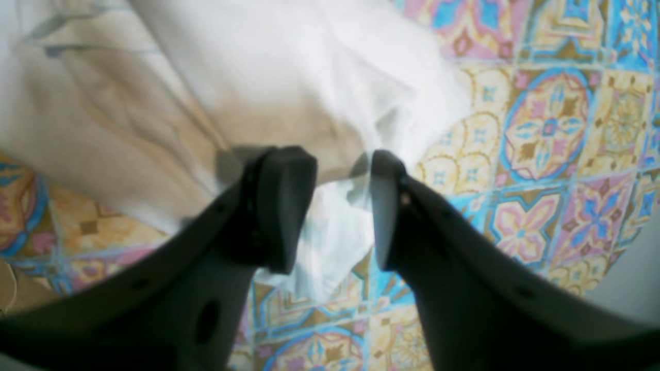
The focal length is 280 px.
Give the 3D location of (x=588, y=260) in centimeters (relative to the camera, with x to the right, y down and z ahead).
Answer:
(26.5, 7.6, 28.5)

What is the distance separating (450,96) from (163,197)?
0.585ft

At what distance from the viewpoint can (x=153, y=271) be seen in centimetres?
6.0

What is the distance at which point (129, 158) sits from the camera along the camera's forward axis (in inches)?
5.18

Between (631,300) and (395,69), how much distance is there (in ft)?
1.440

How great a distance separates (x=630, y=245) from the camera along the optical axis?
0.992 feet

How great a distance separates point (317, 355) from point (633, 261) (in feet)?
1.216

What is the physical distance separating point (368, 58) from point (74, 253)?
189 millimetres

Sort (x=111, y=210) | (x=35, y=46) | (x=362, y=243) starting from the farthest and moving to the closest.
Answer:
(x=362, y=243)
(x=111, y=210)
(x=35, y=46)

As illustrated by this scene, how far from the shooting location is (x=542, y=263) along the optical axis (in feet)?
0.861

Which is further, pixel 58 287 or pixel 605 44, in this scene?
pixel 605 44

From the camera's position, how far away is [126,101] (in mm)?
122

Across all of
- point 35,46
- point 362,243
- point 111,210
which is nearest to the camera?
point 35,46

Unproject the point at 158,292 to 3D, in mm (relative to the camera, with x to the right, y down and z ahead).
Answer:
(-33, 21, 55)

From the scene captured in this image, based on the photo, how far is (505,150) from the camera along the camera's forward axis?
211mm

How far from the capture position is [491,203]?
0.223 metres

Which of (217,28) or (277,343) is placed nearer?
(217,28)

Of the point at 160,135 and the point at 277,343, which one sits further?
the point at 277,343

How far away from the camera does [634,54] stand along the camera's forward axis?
0.222m

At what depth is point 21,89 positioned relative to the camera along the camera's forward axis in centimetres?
11.8

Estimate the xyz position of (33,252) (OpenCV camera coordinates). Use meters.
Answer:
(-0.154, 0.035, 0.145)

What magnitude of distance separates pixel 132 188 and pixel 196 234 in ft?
0.308
